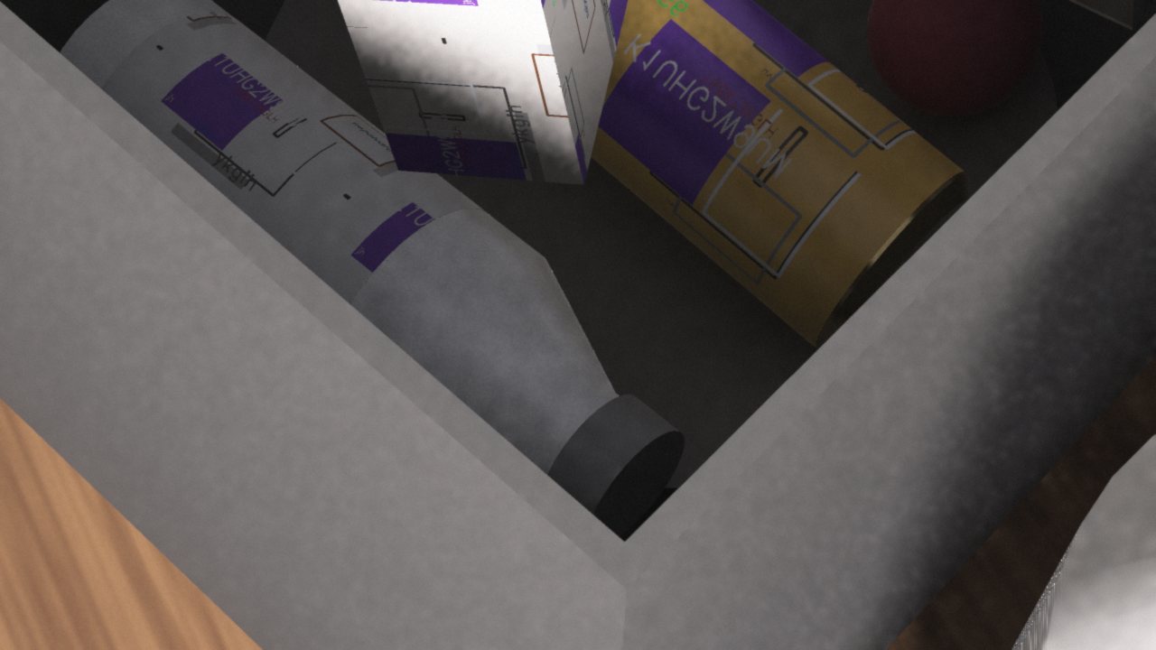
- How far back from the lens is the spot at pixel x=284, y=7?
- It's roughly 54.5 cm from the lens.
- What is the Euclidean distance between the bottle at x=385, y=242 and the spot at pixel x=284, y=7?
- Just about 12.3 cm.
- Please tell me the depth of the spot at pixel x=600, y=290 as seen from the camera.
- 52.5 cm.
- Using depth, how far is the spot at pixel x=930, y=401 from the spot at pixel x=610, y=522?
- They're about 12.2 cm apart.
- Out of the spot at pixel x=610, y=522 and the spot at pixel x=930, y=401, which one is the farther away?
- The spot at pixel x=610, y=522 is the farther one.
